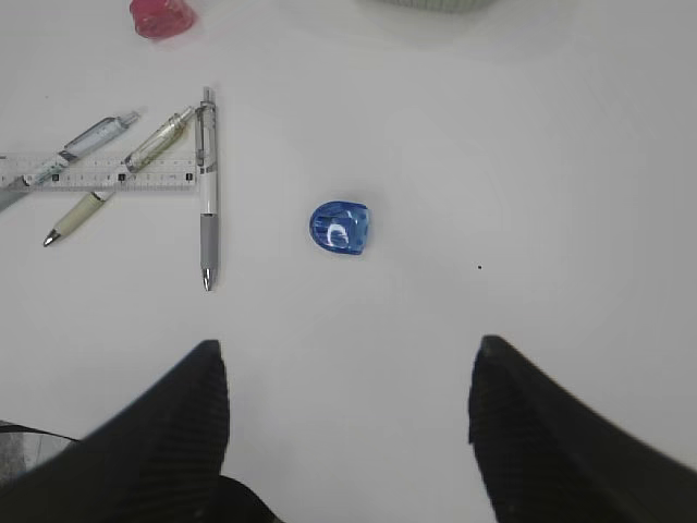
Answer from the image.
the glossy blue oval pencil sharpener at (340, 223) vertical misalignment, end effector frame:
down by 7.0 cm
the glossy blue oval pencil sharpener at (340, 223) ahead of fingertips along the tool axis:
24.3 cm
